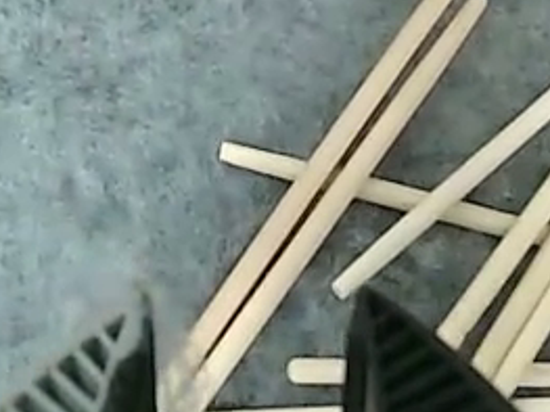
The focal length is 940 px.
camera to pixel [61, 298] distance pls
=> 20.4 cm
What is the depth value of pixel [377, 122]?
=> 21.4 cm
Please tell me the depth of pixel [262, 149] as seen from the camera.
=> 21.4 cm
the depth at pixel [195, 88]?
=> 21.5 cm
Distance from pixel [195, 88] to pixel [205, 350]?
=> 5.9 cm
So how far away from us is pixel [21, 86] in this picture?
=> 21.1 cm
